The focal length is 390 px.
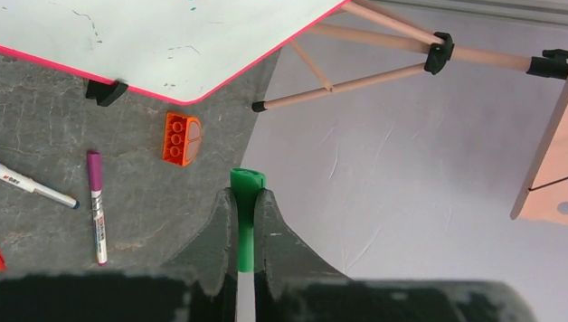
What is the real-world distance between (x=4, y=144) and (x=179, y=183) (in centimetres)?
27.9

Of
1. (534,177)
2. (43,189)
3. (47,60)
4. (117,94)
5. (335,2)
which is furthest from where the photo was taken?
(534,177)

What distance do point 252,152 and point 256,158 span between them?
0.01 m

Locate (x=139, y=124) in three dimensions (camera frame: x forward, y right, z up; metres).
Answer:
(0.428, -0.163, 0.041)

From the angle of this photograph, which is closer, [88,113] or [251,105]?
[88,113]

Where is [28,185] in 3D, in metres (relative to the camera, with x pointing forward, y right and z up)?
(0.303, -0.209, -0.020)

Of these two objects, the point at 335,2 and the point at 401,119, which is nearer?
the point at 335,2

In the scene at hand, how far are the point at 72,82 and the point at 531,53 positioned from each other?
28.56 inches

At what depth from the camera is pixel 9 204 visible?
301 millimetres

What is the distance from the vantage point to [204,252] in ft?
0.29

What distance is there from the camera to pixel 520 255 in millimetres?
644

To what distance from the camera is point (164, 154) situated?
48.8 cm

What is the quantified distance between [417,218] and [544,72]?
28.6cm

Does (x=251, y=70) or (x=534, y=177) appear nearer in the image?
(x=534, y=177)

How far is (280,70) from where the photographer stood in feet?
2.60

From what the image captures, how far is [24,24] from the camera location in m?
0.23

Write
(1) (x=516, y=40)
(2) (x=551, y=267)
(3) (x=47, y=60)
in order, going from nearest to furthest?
(3) (x=47, y=60) → (2) (x=551, y=267) → (1) (x=516, y=40)

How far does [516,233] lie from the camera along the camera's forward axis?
651 millimetres

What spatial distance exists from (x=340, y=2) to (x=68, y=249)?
373mm

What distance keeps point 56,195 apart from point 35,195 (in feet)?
0.05

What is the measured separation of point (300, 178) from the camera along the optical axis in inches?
29.30

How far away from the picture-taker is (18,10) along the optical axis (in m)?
0.22

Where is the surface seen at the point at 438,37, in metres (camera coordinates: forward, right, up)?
(0.559, 0.214, 0.173)
